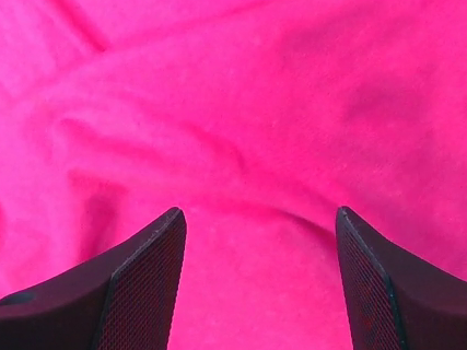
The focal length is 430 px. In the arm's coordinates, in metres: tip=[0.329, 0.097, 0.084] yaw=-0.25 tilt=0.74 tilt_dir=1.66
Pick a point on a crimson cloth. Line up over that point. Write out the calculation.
Crimson cloth: at (130, 60)
Where the gripper would land: (303, 176)
Error right in the image ~ -0.095 m
Error up in the image ~ 0.058 m
Image right, in the arm's axes = (cos(yaw), sin(yaw)) = (cos(-0.25), sin(-0.25)) = (0.969, -0.247)
Image up, in the arm's axes = (-sin(yaw), cos(yaw)) = (0.247, 0.969)
Move = error right * image right + error up * image up = -0.095 * (0.969, -0.247) + 0.058 * (0.247, 0.969) = (-0.078, 0.080) m
Target = tip + move = (0.329, 0.097) + (-0.078, 0.080) = (0.251, 0.177) m
Length of the move = sqrt((-0.078)**2 + 0.080**2) = 0.112 m
Lined up before the move (within 0.02 m)? 0.112 >= 0.02, so no
